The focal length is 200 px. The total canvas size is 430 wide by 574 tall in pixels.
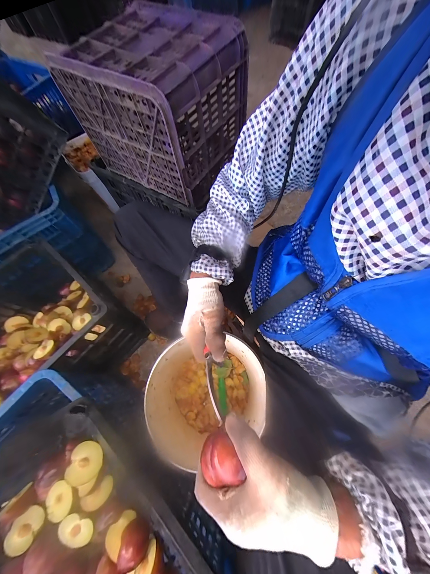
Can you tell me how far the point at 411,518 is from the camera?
16.0cm

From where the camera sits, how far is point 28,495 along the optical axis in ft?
1.182

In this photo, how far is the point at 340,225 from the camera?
0.147 m

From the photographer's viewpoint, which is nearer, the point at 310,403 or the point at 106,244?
the point at 310,403

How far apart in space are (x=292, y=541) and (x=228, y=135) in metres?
0.814

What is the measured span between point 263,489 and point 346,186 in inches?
10.23

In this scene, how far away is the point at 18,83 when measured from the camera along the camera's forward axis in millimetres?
948

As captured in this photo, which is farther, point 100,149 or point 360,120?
point 100,149

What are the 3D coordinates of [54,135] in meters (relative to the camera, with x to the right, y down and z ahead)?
(-0.423, -0.399, 0.564)

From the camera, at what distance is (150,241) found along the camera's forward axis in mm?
429

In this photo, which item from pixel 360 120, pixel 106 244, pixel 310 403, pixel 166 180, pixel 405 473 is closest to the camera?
pixel 360 120

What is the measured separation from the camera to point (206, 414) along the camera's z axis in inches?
23.90

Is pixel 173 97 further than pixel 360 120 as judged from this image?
Yes

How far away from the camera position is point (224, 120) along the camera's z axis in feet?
1.866

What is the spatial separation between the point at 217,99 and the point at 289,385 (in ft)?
2.154

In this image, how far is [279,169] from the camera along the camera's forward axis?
0.889ft

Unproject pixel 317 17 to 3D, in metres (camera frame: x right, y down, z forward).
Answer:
(0.086, -0.222, 0.166)

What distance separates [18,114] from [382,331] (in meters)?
0.806

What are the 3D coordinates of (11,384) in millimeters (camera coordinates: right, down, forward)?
(-507, 246, 529)

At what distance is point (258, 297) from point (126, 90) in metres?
0.475

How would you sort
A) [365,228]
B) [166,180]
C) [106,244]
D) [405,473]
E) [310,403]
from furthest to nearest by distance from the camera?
[106,244] > [166,180] > [310,403] > [405,473] > [365,228]

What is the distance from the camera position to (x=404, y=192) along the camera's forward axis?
10.6 cm

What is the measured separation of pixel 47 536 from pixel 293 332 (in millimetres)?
528
